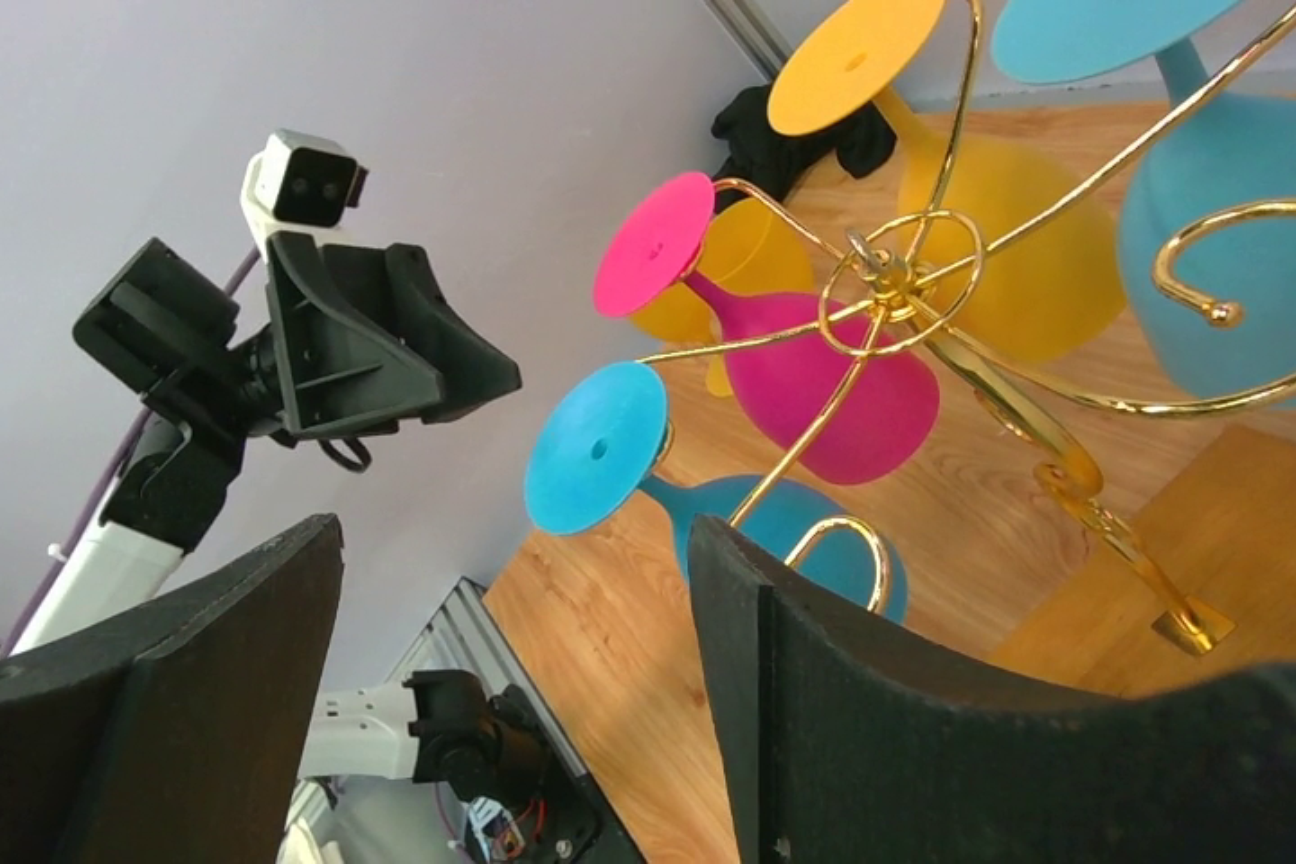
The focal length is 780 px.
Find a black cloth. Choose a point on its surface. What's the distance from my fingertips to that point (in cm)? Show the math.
Where the fingertips would meet: pixel (512, 529), depth ≈ 14.9 cm
Black cloth: pixel (771, 161), depth ≈ 85.5 cm
Ahead = object depth − fingertip depth = 85.5 − 14.9 = 70.6 cm
Right of the fingertips ≈ 25.9 cm
Down from the fingertips ≈ -31.5 cm
Distance = √(ahead² + right² + down²) = √(70.6² + 25.9² + (-31.5)²) = 81.5 cm
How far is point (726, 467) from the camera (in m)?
0.735
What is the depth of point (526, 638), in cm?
82.3
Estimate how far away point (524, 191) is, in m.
0.849
